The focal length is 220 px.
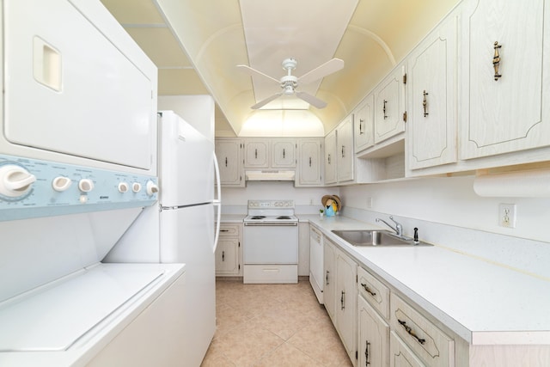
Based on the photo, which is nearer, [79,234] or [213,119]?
[79,234]

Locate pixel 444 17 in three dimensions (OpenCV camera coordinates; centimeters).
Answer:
(86, -84, 113)

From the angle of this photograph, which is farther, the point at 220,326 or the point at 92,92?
the point at 220,326

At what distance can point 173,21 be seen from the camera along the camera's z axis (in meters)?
1.30

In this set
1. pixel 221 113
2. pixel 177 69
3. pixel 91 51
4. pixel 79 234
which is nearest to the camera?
pixel 91 51

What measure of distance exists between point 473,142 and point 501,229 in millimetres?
554

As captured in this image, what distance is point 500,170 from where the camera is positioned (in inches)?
41.0

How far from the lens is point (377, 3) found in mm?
1629

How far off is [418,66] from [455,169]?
673 mm

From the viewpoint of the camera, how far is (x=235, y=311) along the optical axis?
2492 mm

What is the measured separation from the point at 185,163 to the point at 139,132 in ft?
1.32

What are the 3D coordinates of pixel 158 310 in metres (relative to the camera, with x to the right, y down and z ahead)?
(-0.48, 0.52, 0.91)

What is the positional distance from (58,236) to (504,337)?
144 centimetres

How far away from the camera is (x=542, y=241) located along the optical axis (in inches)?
38.3

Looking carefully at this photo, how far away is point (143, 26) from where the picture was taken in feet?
4.18

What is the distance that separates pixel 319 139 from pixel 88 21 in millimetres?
3325

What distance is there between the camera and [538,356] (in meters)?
0.66

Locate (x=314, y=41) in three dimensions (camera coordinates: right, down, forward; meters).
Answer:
(0.37, -1.31, 2.04)

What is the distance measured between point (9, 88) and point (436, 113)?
1595 millimetres

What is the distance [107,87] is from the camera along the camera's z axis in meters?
0.78

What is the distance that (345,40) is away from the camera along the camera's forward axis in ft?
6.69

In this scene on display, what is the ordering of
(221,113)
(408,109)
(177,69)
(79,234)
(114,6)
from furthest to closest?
(221,113) > (177,69) > (408,109) > (114,6) > (79,234)

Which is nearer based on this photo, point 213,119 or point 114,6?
point 114,6
